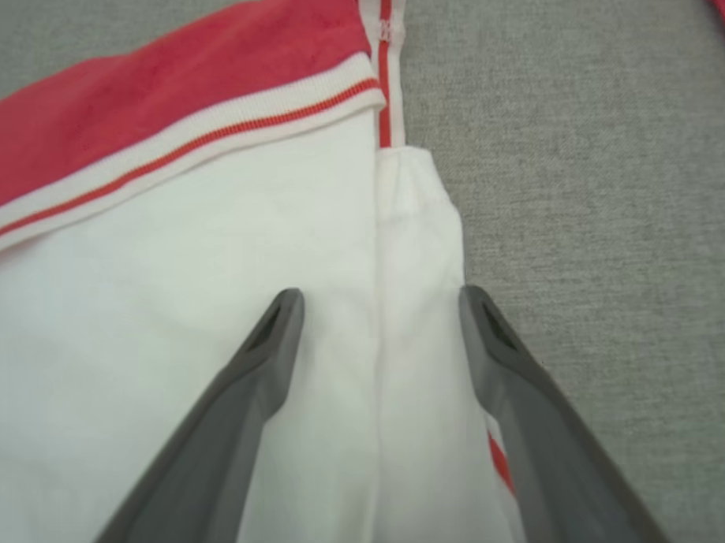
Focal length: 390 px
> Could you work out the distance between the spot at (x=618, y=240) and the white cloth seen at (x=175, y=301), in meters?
Estimated: 0.13 meters.
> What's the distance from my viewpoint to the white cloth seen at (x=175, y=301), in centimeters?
It's about 11 centimeters away.
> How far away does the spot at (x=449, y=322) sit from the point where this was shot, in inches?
Roughly 4 inches from the viewpoint.
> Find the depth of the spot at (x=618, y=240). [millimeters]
Depth: 109 millimeters.
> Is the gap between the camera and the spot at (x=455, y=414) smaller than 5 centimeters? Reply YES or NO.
NO
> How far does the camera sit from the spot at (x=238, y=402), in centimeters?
7 centimeters from the camera.
